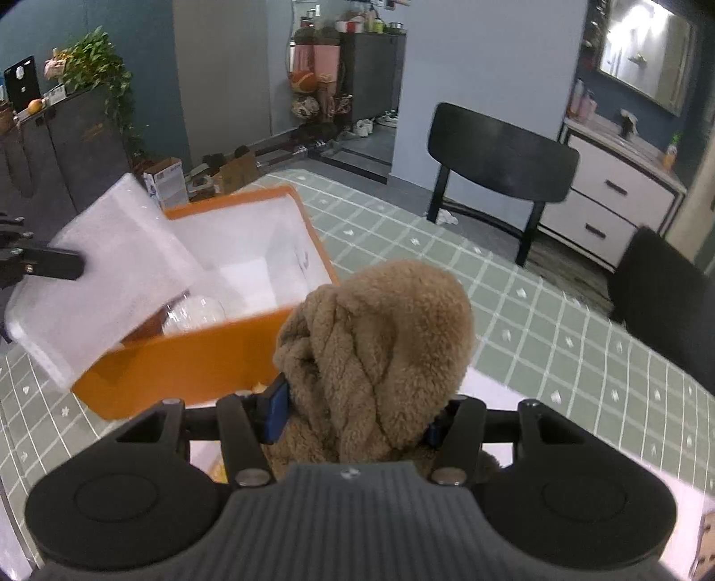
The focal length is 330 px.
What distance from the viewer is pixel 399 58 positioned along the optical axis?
8.844ft

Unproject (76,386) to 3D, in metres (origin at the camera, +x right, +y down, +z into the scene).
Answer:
(-0.260, 0.079, 0.227)

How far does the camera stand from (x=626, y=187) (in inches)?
47.68

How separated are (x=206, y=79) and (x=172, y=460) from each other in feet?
8.056

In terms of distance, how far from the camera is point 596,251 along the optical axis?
1.528 meters

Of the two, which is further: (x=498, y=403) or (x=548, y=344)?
(x=548, y=344)

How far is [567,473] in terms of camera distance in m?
0.049

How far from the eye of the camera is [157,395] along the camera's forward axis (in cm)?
27.8

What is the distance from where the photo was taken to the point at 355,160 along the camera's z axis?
2386 mm

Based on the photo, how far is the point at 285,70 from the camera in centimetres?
219.4

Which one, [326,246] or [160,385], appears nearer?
[160,385]

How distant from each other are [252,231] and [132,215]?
260 millimetres

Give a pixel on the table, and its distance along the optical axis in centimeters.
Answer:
[514, 313], 42.3 centimeters

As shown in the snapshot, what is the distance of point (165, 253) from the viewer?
0.616 feet

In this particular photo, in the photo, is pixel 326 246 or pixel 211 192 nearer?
pixel 326 246

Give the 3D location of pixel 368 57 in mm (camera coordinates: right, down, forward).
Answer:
(131, -2158, 2377)

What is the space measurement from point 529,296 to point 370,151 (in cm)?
239.4

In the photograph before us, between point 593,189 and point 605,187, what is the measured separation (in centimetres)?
7.1
